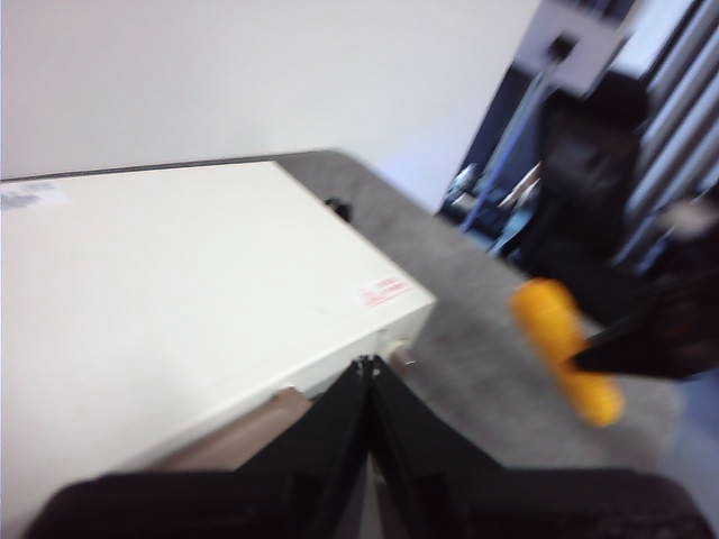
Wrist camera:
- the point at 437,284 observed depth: 80.1 cm
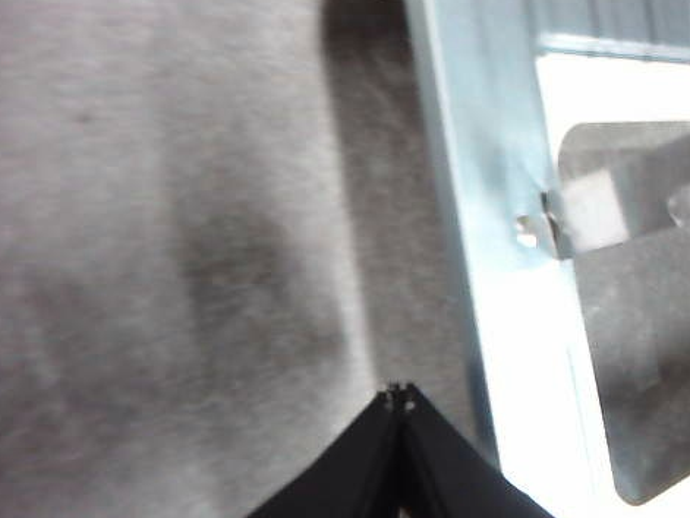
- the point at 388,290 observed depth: 17.2 cm
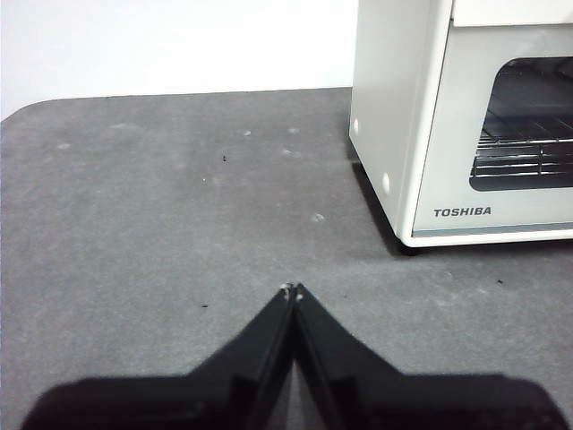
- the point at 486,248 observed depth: 33.6 cm
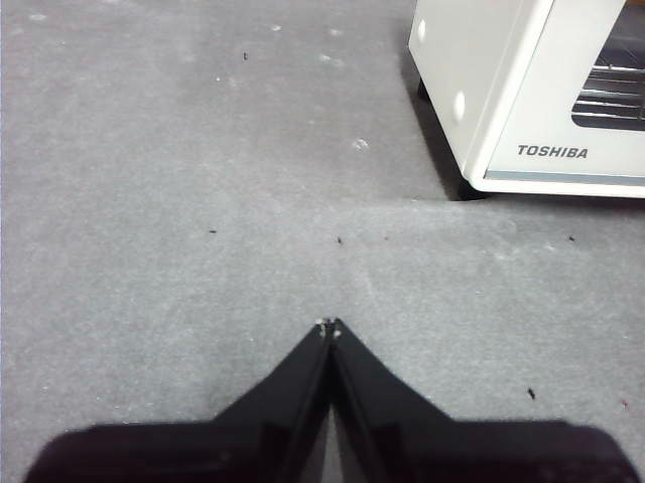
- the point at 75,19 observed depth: 46.5 cm
